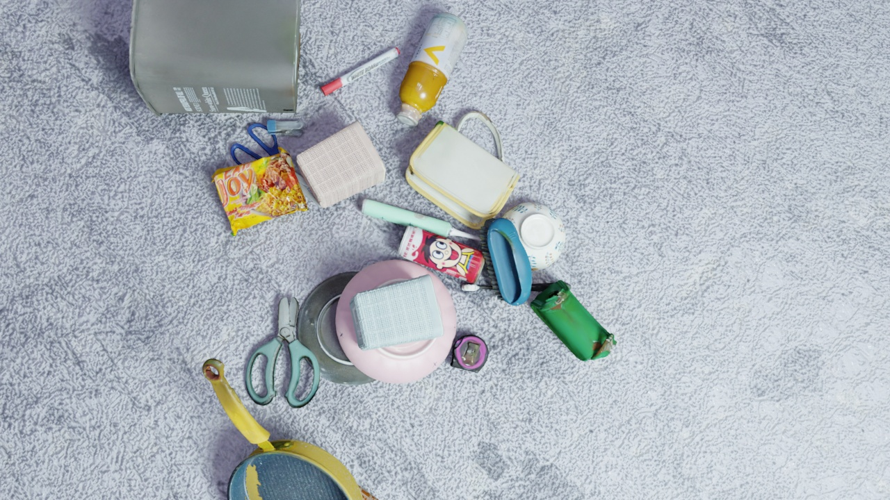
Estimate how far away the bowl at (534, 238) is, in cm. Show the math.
Opposite edges: (522, 202), (555, 261)
Real span across the line of sight ≈ 10.8 cm
Apparent span = √((555 − 522)² + (261 − 202)²) = 68 px
Focal length ≈ 640 px
Distance from the camera = focal length × real span ÷ apparent span = 640 × 10.8 ÷ 68 = 101.6 cm
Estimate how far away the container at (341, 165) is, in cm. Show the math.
Opposite edges: (310, 187), (376, 150)
Real span across the line of sight ≈ 11.9 cm
Apparent span = √((376 − 310)² + (187 − 150)²) = 76 px
Distance from the camera = focal length × real span ÷ apparent span = 640 × 11.9 ÷ 76 = 100.2 cm
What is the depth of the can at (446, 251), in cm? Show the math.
Opposite edges: (401, 239), (482, 270)
Real span across the line of sight ≈ 13.7 cm
Apparent span = √((482 − 401)² + (270 − 239)²) = 87 px
Distance from the camera = focal length × real span ÷ apparent span = 640 × 13.7 ÷ 87 = 100.8 cm
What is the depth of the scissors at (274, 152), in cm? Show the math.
Opposite edges: (230, 156), (315, 198)
Real span across the line of sight ≈ 15.2 cm
Apparent span = √((315 − 230)² + (198 − 156)²) = 95 px
Distance from the camera = focal length × real span ÷ apparent span = 640 × 15.2 ÷ 95 = 102.4 cm
